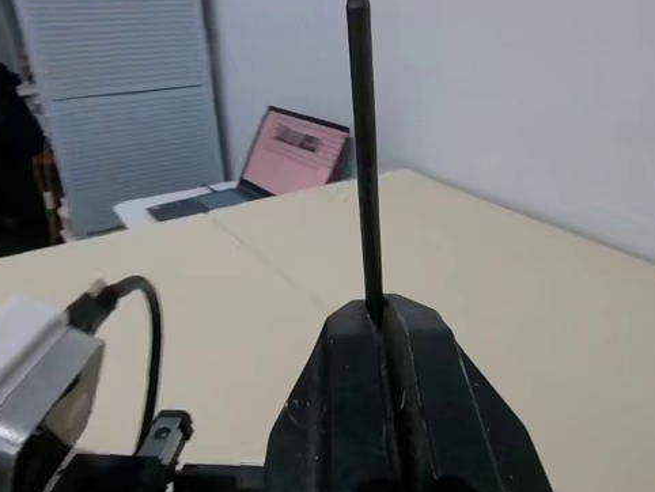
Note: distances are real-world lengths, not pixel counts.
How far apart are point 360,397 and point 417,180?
86.0 cm

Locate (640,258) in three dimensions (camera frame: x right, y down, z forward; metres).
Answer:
(0.374, 0.016, 0.642)

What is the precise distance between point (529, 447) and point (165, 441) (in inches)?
5.53

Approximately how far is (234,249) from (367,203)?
24.41 inches

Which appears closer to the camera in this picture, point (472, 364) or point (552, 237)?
point (472, 364)

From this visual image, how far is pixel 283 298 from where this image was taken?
1.889ft

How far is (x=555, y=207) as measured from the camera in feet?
2.404

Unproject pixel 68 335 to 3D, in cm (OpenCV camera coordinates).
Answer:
(-6.5, 2.2, 13.2)

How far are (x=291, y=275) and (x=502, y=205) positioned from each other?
1.196 feet

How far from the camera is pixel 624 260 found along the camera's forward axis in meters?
0.634

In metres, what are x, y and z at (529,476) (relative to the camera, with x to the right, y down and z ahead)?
(0.023, 0.026, 0.060)

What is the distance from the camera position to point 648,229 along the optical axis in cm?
63.1

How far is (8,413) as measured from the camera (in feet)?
0.360

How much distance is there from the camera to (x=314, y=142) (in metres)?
1.103

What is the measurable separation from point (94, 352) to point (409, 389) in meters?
0.098

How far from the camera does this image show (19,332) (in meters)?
0.124

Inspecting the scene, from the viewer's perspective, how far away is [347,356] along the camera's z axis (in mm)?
73

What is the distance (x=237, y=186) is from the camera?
1.259m

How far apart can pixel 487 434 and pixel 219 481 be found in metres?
0.139
